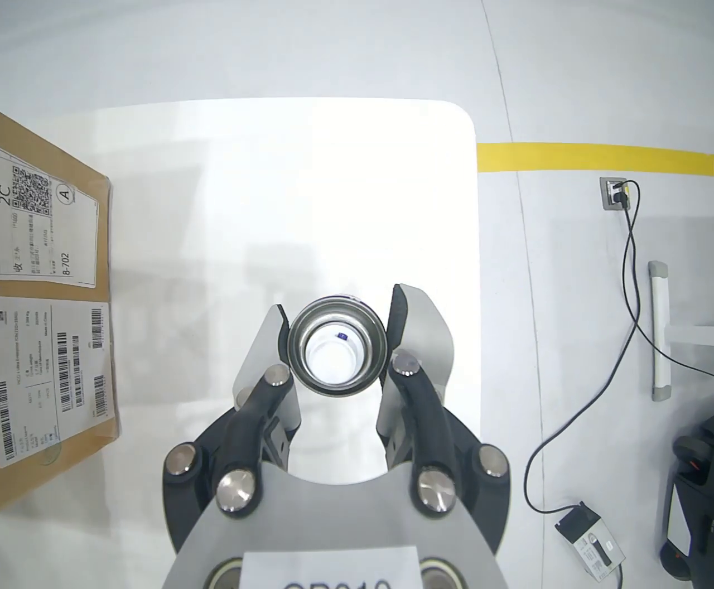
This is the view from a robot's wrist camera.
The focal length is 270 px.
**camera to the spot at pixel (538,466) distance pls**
81.2 cm

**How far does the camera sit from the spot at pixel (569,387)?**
83.0 cm

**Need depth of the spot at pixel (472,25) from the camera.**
87.7 cm

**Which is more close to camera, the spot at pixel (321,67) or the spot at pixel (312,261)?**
The spot at pixel (312,261)

